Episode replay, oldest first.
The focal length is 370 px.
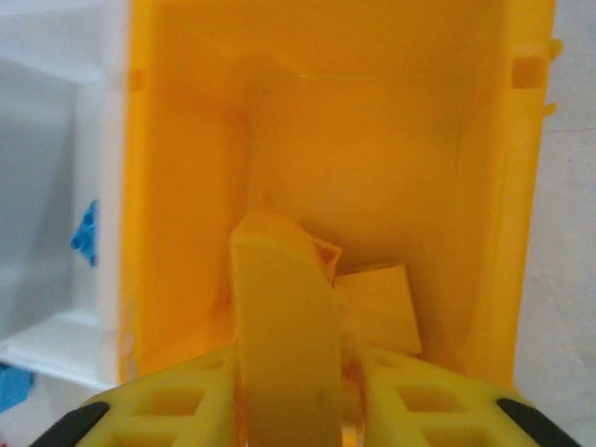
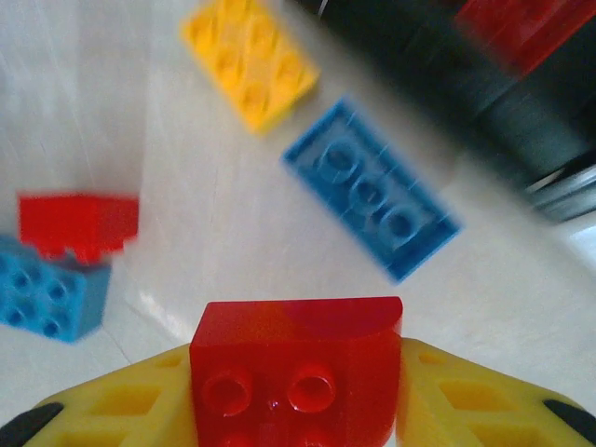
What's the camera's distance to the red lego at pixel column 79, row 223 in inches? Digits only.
5.3
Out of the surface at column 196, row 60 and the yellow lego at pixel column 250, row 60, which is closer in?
yellow lego at pixel column 250, row 60
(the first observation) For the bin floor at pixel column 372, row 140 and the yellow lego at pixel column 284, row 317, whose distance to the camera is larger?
bin floor
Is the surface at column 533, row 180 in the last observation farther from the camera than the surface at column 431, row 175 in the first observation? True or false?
false
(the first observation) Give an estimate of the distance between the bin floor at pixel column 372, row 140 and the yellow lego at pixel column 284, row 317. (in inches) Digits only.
4.8
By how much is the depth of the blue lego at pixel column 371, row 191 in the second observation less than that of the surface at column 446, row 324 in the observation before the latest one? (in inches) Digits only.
1.1
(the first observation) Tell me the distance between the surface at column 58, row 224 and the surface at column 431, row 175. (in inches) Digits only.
8.1
